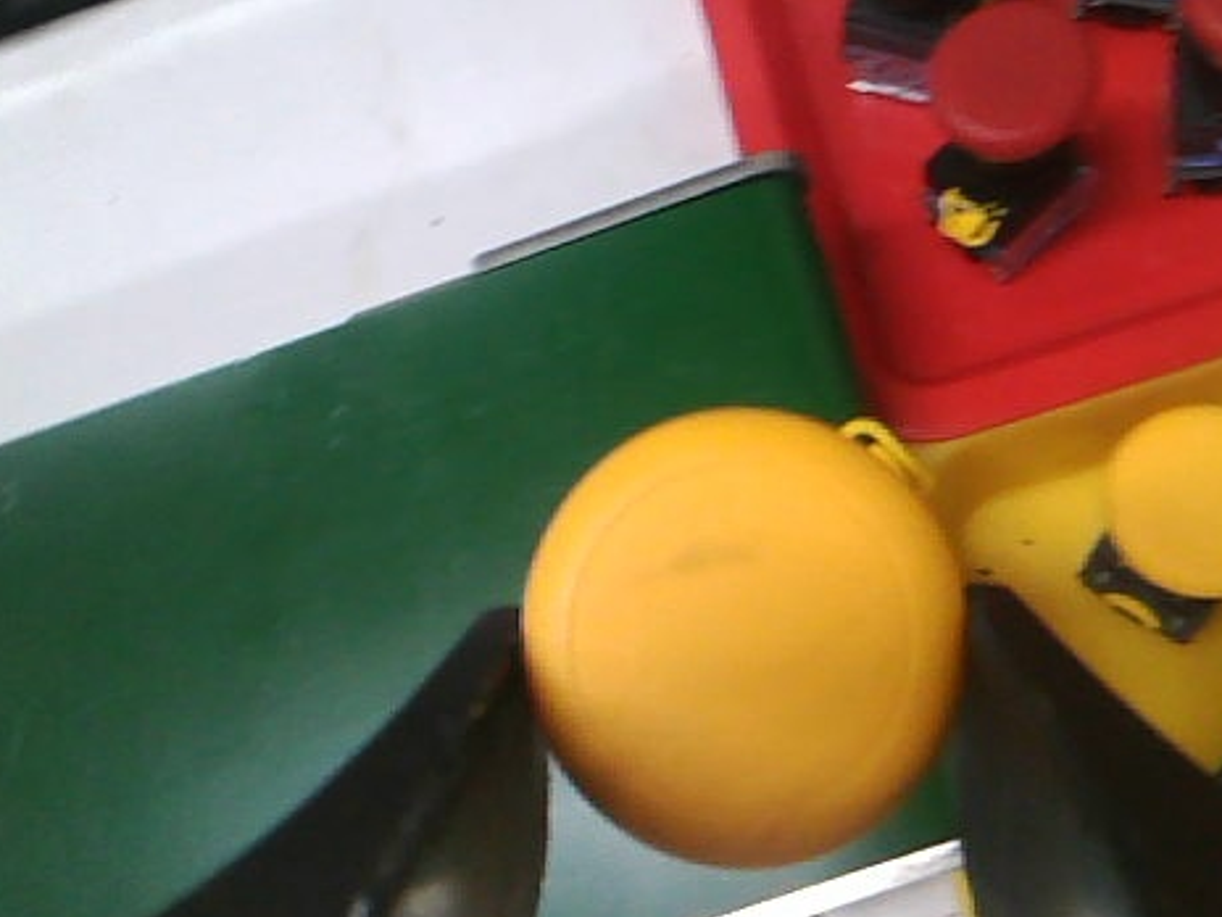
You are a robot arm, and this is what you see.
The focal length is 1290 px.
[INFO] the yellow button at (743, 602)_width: 3 centimetres
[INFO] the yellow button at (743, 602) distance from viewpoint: 10 centimetres
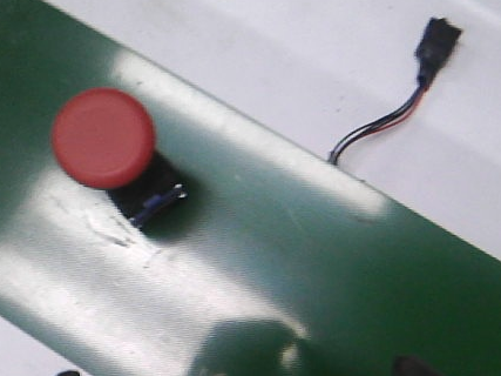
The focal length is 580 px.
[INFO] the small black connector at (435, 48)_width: 2 centimetres
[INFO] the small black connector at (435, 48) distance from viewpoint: 35 centimetres
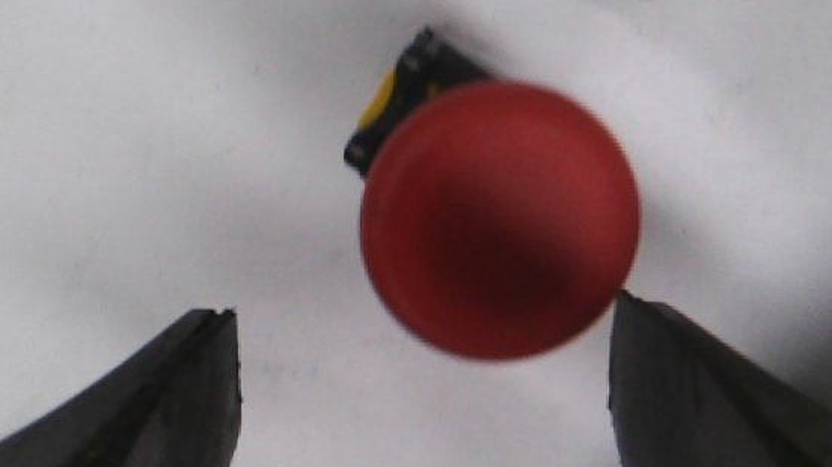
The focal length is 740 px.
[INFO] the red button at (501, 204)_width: 4 centimetres
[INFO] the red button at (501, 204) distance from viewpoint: 10 centimetres
